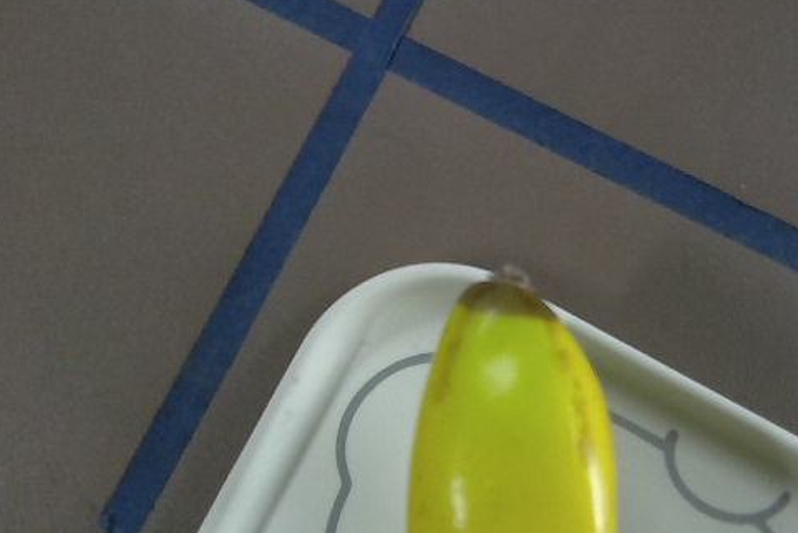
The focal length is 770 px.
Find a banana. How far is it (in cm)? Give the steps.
Pixel: (511, 498)
Endpoints: (412, 464), (613, 457)
Size in pixels = sqrt((613 - 412)^2 + (464 - 457)^2) = 201 px
Actual size: about 3.6 cm
Distance = focal length * actual size / size in pixels = 770 * 3.6 / 201 = 13.8 cm
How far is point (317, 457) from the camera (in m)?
0.18
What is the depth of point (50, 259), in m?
0.19
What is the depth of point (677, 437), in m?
0.18
